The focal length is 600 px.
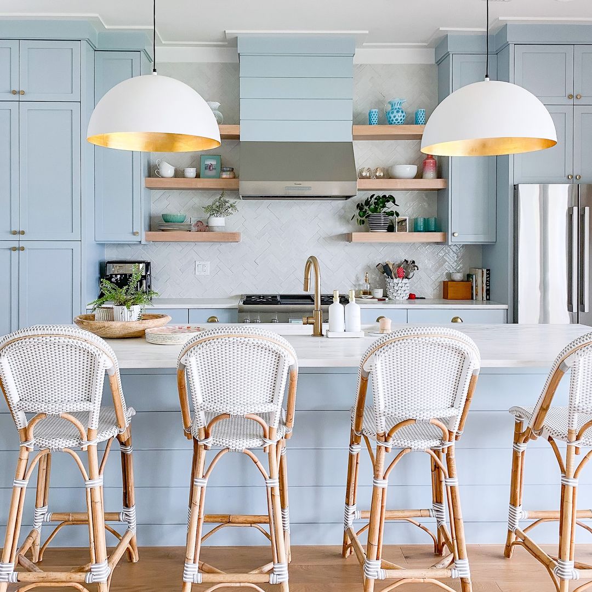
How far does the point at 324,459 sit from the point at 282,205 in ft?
8.86

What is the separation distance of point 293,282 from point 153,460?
2547 mm

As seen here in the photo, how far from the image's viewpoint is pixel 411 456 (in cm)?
249

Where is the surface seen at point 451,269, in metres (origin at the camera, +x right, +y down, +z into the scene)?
(1.25, -0.21, 4.81)

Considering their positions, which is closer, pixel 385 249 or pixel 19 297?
pixel 19 297

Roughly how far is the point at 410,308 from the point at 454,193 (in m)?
0.93

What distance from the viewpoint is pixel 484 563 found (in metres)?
2.37

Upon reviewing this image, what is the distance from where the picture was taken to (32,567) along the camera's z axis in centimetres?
208

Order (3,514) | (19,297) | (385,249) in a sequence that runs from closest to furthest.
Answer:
(3,514), (19,297), (385,249)

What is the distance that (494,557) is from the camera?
241cm

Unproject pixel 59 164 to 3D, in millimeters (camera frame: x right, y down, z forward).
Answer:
(-1608, -893, 4062)

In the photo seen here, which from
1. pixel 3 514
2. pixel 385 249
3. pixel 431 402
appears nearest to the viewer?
pixel 431 402

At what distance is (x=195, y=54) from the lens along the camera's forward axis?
4.66m

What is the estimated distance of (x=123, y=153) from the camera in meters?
4.29

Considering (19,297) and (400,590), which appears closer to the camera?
(400,590)

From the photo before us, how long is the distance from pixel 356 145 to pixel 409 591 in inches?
137

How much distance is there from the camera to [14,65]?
13.2ft

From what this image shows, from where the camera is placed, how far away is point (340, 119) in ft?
14.4

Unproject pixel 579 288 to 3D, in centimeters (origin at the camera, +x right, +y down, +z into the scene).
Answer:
(189, -5, 398)

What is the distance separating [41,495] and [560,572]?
188 cm

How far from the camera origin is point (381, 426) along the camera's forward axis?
1928 mm

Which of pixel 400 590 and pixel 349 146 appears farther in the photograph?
pixel 349 146

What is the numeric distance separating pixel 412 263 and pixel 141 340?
2.70 m
